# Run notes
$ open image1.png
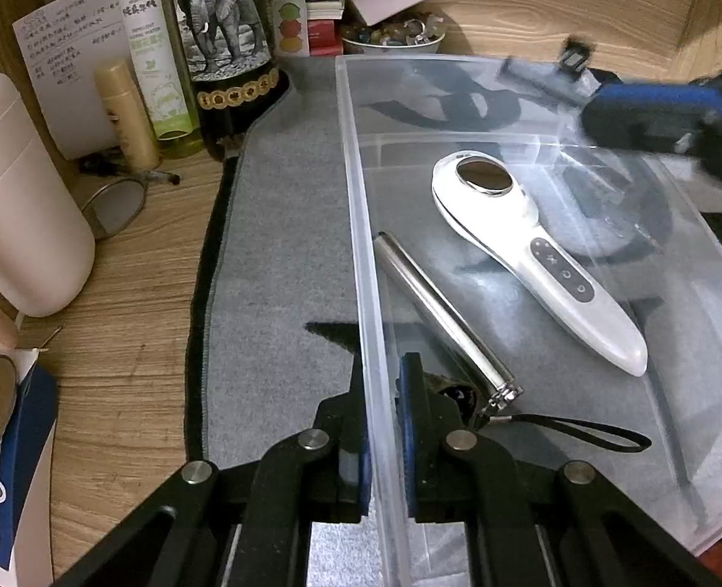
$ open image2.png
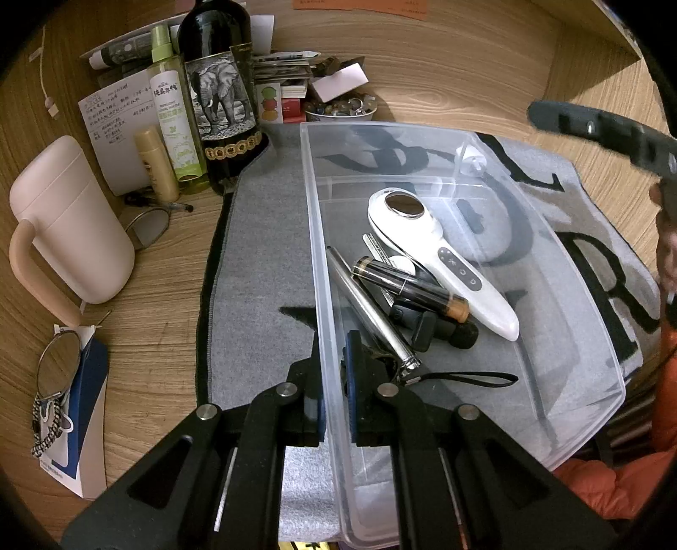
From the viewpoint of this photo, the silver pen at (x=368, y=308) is 160 millimetres away.
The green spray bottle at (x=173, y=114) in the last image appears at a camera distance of 191 millimetres.
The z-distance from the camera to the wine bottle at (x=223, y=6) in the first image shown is 171 millimetres.
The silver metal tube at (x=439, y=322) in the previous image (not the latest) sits 164 millimetres from the camera.
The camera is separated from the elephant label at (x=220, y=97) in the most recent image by 174 millimetres.
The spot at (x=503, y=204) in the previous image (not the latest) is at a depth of 173 millimetres.
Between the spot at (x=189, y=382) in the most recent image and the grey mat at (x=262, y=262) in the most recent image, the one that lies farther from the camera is the grey mat at (x=262, y=262) in the most recent image.
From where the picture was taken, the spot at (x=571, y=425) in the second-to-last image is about 149 millimetres away.
